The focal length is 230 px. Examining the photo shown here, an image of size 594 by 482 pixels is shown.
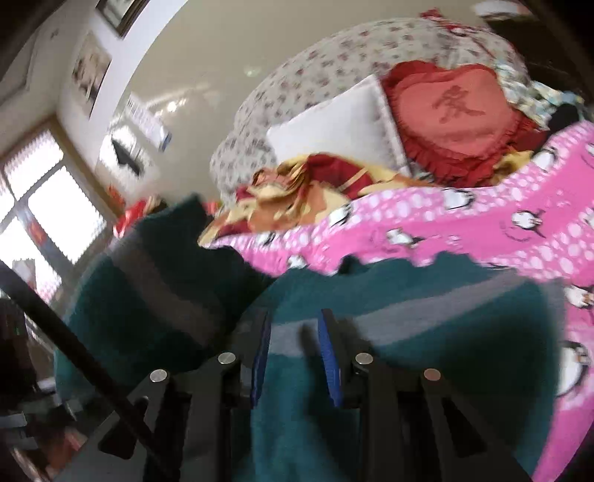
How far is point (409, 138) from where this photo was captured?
485 millimetres

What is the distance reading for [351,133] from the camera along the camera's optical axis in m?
0.529

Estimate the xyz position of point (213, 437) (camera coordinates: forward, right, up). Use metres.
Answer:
(0.041, -0.020, -0.046)

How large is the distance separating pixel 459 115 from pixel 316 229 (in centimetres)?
44.0

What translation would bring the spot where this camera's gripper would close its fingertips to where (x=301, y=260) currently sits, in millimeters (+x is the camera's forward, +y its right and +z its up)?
(264, 14, 28)

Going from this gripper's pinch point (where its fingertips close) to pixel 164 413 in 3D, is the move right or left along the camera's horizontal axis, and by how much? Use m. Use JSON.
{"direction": "left", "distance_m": 0.039}

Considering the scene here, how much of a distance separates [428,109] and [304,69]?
414 millimetres

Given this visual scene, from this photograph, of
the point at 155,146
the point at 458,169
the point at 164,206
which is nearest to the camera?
the point at 458,169

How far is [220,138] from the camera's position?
111.8 centimetres

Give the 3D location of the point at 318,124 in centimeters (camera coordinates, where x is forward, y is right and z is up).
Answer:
(57.5, 7.5, 37.8)

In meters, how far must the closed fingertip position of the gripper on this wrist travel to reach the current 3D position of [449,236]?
0.232

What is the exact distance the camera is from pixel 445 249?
0.228m

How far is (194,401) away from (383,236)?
0.290 m

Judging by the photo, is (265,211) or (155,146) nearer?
(265,211)

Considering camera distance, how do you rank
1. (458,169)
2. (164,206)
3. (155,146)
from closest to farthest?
(458,169)
(155,146)
(164,206)

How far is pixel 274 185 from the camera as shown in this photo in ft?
2.047

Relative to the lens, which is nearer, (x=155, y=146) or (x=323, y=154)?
(x=323, y=154)

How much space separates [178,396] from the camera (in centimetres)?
5.8

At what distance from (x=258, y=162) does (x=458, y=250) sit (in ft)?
2.471

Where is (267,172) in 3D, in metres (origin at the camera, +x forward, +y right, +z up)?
(0.698, -0.080, 0.269)

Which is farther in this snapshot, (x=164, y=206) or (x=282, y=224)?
(x=164, y=206)

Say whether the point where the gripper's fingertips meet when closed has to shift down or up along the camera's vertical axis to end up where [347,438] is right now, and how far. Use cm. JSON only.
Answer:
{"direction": "down", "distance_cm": 4.5}

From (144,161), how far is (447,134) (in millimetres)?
1927

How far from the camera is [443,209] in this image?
0.254m

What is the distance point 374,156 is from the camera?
52.0 cm

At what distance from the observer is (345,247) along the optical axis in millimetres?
317

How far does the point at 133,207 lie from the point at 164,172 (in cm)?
50.7
